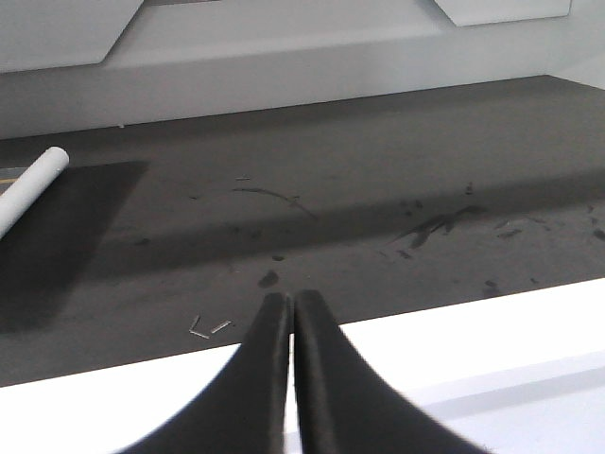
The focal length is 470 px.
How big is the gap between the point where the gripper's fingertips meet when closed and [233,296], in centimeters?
30.9

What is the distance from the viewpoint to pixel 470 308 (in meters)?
0.357

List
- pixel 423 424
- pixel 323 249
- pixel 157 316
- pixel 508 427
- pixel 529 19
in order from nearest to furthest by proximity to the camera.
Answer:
pixel 423 424 → pixel 508 427 → pixel 157 316 → pixel 323 249 → pixel 529 19

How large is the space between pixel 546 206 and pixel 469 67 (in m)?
0.616

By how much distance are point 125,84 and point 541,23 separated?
89.4cm

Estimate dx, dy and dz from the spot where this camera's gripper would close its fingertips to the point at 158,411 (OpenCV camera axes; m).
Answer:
(-0.084, 0.099, 0.174)

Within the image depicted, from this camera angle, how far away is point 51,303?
17.07 inches

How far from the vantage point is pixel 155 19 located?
35.13 inches

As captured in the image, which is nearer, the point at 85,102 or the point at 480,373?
the point at 480,373

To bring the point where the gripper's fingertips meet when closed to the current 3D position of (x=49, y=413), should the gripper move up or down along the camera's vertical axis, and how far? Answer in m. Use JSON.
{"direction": "down", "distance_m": 0.102}

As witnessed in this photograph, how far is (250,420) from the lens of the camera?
0.213ft

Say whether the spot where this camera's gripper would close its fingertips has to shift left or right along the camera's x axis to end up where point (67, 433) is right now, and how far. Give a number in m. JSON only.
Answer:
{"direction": "left", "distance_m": 0.138}

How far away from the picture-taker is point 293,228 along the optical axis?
526mm

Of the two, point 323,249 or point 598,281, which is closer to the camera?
point 598,281

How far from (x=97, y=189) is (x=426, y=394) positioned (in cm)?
53.9

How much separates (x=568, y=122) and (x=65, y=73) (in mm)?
912

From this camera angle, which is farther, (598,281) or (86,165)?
(86,165)

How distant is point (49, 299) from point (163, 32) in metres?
0.630

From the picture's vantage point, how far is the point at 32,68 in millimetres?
879

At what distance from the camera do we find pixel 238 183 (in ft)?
2.151

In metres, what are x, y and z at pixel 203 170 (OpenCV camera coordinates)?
(-0.134, -0.055, 0.709)

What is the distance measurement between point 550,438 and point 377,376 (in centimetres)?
36.7

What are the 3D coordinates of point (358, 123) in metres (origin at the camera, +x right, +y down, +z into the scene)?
(0.125, -0.154, 0.864)

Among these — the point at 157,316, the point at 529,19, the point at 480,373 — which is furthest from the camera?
the point at 529,19

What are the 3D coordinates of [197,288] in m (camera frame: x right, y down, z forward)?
(-0.088, 0.077, 0.436)

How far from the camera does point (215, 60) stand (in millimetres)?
944

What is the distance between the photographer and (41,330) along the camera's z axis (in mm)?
398
